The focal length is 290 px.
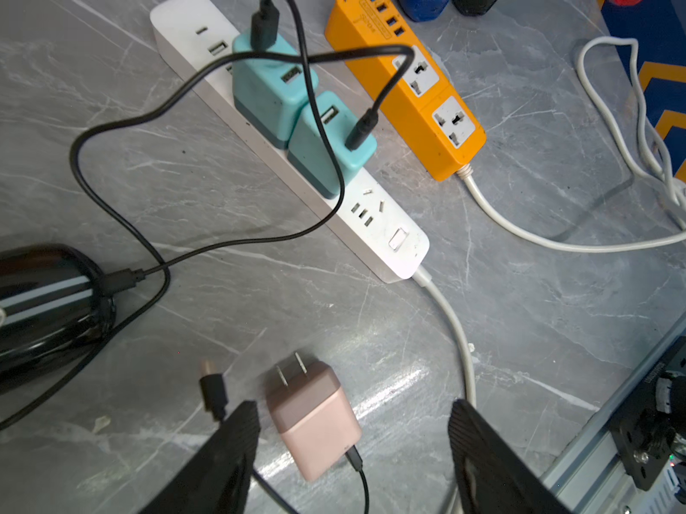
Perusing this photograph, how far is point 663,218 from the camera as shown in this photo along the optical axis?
0.390m

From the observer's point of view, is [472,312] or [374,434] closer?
[374,434]

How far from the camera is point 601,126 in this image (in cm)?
37.1

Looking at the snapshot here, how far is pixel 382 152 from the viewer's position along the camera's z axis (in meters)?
0.243

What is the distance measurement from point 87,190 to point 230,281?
8.4 cm

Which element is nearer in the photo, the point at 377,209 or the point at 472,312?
the point at 377,209

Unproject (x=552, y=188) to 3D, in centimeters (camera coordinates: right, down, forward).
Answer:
(23.7, -7.3, 31.4)

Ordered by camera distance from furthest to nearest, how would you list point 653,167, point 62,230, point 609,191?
point 653,167 → point 609,191 → point 62,230

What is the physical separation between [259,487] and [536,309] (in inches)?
10.72

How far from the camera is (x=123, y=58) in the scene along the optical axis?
188 millimetres

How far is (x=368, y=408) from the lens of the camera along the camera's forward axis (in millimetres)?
206

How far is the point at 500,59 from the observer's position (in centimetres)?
32.0

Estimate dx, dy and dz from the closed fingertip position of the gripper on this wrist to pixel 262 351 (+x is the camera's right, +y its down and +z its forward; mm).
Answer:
(-56, 7, 92)

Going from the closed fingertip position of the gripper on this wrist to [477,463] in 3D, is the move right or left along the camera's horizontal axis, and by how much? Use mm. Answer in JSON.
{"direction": "right", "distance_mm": 35}

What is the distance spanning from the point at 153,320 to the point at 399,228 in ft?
0.532

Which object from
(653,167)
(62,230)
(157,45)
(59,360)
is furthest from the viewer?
(653,167)

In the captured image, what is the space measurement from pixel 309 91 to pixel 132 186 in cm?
13.2

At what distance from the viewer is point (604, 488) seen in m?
0.271

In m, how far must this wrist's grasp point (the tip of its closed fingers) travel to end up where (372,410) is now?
0.124

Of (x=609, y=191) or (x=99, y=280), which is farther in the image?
(x=609, y=191)

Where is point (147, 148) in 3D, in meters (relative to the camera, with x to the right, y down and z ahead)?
(-0.121, -0.063, 0.184)

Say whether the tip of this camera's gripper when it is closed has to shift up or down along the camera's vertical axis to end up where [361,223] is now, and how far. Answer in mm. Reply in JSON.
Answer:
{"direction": "up", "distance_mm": 71}

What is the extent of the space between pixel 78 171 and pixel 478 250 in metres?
0.283

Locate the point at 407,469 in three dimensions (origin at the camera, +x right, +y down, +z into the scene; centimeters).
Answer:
(4.7, 14.4, 20.8)

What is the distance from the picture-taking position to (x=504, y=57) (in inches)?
12.71

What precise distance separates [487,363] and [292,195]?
210 mm

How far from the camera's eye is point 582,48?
38.7 centimetres
